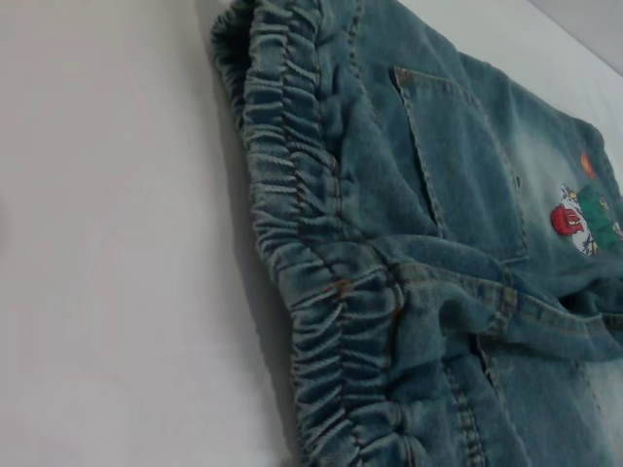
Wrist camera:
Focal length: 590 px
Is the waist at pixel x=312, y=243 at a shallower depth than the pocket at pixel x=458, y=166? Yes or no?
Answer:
Yes.
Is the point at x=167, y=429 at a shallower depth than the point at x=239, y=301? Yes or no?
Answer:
Yes.
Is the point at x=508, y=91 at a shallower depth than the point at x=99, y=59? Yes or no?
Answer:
No.
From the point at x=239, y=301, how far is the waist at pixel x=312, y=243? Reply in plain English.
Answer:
roughly 40 mm
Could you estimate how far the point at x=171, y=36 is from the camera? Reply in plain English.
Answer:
Around 270 mm.
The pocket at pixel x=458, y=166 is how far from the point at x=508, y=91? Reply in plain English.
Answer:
I'd say 140 mm.
